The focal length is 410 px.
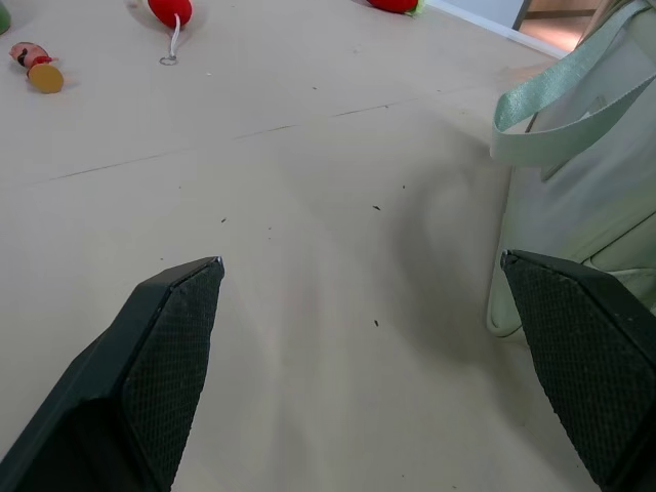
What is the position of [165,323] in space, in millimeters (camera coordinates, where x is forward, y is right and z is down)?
(69, -28, 13)

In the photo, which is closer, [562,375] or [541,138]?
[562,375]

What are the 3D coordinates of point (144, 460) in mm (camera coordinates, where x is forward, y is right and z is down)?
(61, -28, 33)

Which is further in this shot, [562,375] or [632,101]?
[632,101]

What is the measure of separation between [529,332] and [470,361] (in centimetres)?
12.9

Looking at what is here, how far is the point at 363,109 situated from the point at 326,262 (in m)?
0.21

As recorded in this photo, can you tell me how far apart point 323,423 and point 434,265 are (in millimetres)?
120

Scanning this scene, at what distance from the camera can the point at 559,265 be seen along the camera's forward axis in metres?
0.08

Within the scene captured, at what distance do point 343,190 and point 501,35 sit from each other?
632 millimetres

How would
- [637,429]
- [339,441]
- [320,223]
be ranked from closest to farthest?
1. [637,429]
2. [339,441]
3. [320,223]

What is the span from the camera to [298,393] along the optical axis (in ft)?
0.60

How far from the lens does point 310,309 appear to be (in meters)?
0.22

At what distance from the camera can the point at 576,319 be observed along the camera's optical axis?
0.241 ft

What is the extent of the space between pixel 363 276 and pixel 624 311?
0.17m

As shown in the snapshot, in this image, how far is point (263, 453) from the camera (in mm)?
158

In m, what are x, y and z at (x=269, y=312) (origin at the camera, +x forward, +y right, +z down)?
(0.212, -0.032, 0.034)

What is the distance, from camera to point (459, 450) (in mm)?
174

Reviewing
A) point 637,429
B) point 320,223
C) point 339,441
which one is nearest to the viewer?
point 637,429

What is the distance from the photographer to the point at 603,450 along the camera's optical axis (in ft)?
0.21

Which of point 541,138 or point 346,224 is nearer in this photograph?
point 541,138

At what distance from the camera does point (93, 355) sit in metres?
0.06

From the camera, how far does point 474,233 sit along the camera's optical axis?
27.7 centimetres
